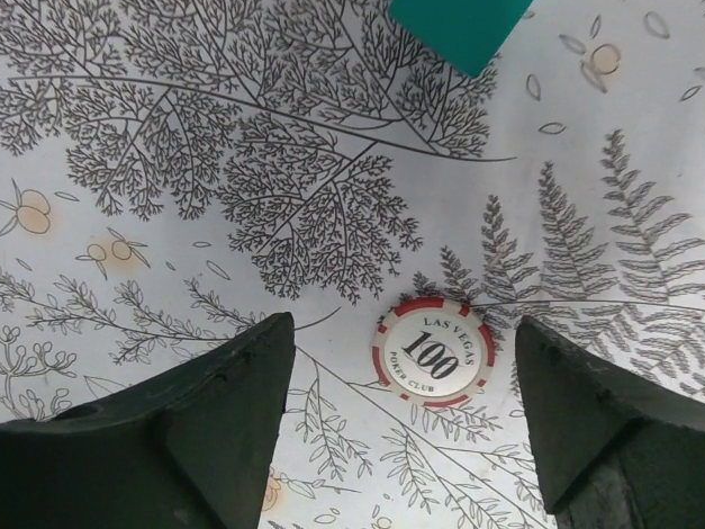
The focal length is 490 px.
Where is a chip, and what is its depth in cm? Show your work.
Position in the image: (433, 342)
Opposite edges: (376, 333), (490, 371)
Size in the image = √((490 − 376)² + (371 − 333)²) = 120 px
Real size ≈ 4.0 cm
Depth = focal length × real size / size in the image = 490 × 4.0 / 120 = 16.3 cm
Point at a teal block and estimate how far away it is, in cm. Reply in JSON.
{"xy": [462, 19], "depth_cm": 10.4}
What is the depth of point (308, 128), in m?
0.14
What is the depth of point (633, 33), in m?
0.12
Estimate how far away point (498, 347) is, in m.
0.16
